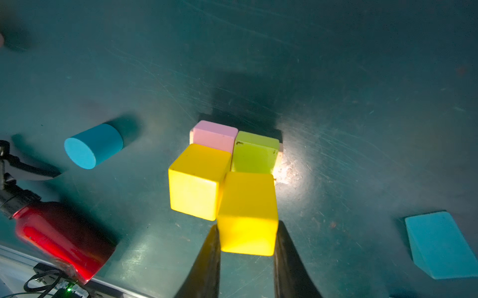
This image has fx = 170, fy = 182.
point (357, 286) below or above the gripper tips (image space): Below.
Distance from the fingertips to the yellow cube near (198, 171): 4.0 centimetres.
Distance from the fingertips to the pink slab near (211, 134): 5.8 centimetres.
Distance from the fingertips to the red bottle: 27.0 centimetres.
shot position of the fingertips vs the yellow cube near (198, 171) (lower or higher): Lower.
